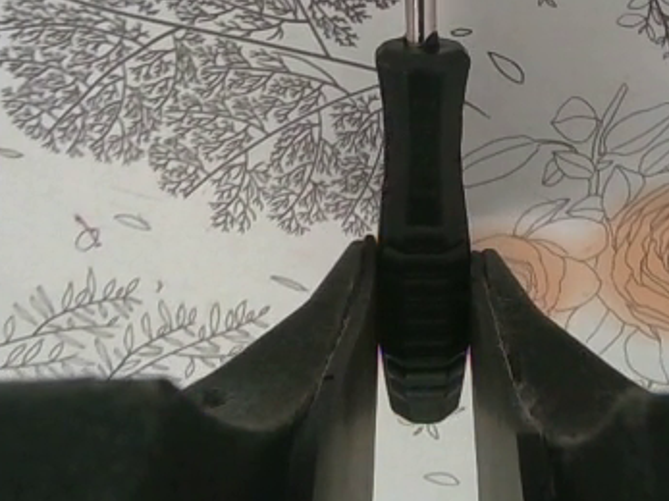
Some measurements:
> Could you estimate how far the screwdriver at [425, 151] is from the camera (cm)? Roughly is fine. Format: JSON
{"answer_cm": 12}
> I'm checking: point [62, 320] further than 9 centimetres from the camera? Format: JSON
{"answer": true}
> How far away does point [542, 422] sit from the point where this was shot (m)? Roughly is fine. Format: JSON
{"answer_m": 0.07}
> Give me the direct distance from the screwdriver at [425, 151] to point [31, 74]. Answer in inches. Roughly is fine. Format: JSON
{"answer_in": 3}
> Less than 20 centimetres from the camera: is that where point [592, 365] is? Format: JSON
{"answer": true}
